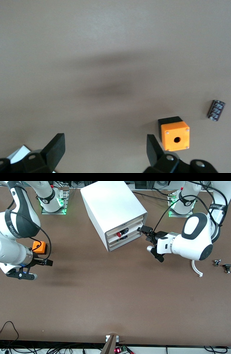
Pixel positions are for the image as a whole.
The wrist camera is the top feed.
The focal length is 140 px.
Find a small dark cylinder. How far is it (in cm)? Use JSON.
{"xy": [215, 109], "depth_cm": 42.7}
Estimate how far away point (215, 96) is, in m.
0.437
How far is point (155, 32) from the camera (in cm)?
37.0
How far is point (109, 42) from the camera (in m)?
0.373
